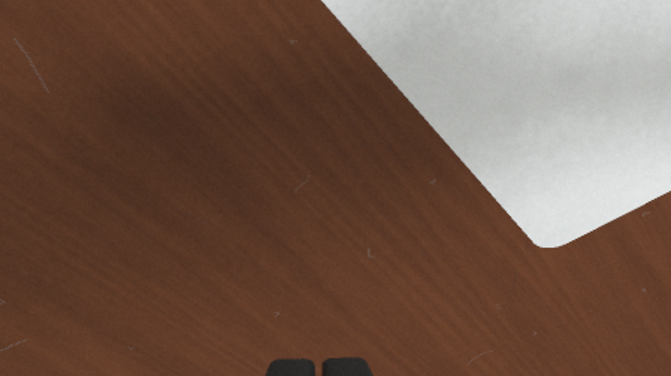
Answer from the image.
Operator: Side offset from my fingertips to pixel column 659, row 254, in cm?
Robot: Roughly 12.5 centimeters right for pixel column 659, row 254.
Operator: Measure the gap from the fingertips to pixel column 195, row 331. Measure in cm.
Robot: I'd put it at 16.1 centimeters.
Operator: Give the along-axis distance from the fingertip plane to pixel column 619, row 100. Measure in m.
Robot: Approx. 0.116 meters.
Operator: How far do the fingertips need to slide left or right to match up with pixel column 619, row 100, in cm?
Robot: 8.7 centimeters right.
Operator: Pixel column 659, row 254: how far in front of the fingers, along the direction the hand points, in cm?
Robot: That'd be 14.1 centimeters.
